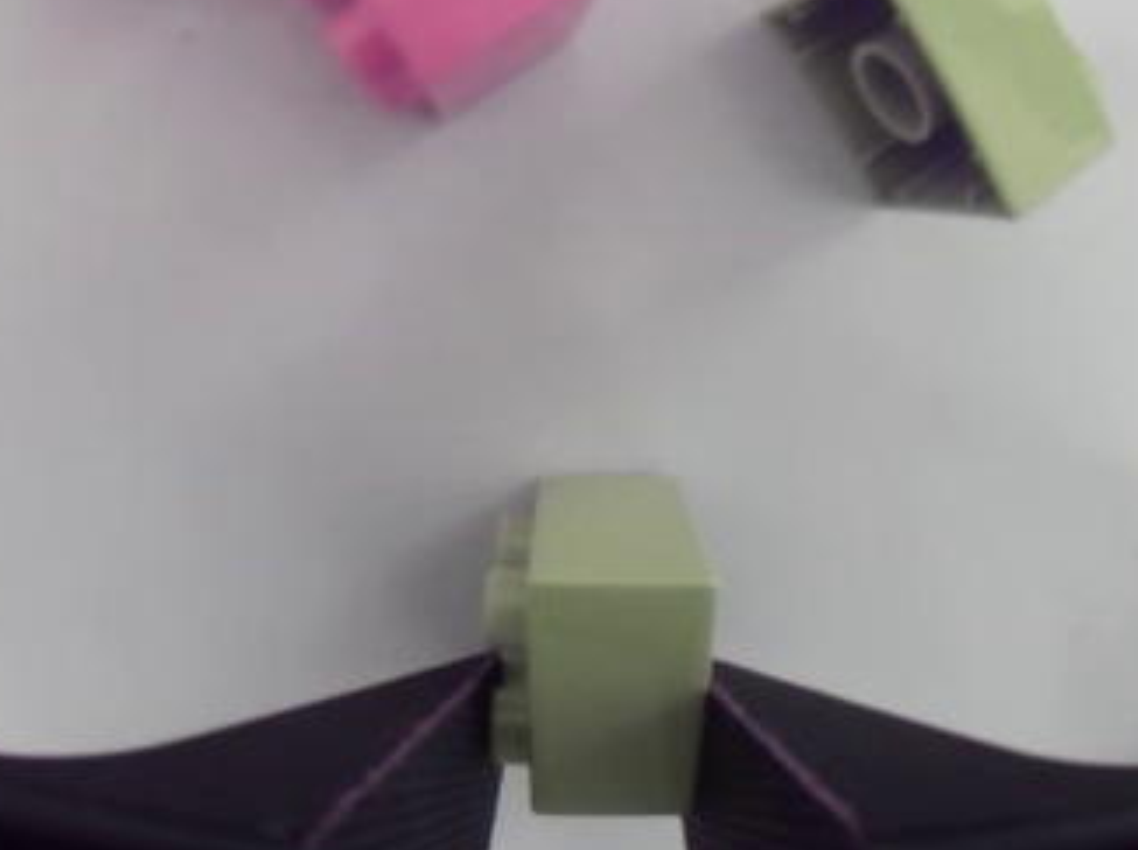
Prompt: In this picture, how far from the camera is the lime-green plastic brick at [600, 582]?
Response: Roughly 8.1 centimetres.

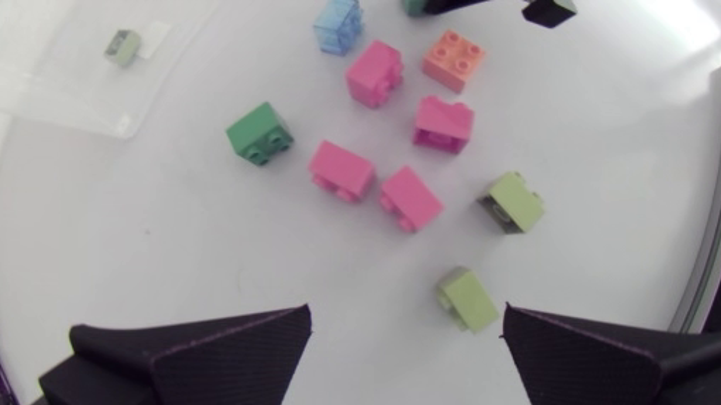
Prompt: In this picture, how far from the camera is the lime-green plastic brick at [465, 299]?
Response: Roughly 16.7 centimetres.

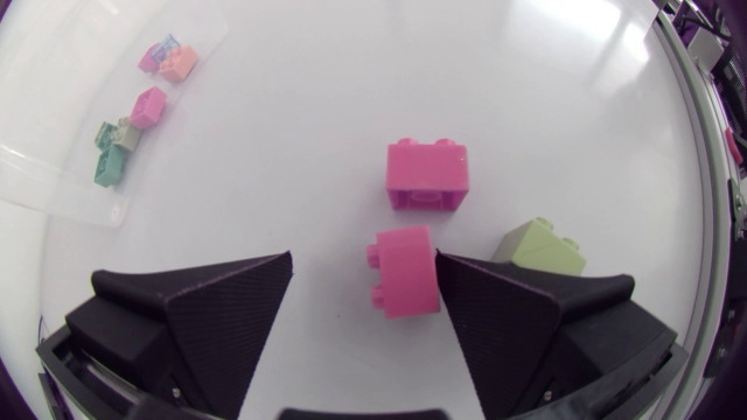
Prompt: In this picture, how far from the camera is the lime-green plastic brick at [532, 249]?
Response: Roughly 8.0 centimetres.

